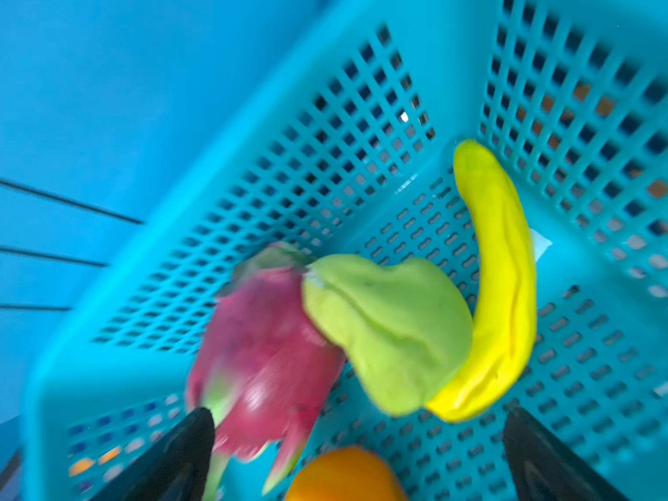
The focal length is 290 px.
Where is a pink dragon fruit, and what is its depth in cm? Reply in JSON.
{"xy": [267, 369], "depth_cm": 14.2}
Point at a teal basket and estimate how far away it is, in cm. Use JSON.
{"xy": [625, 103], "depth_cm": 10.2}
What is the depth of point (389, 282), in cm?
14.1
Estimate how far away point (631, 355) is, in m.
0.145
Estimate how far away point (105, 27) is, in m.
0.118
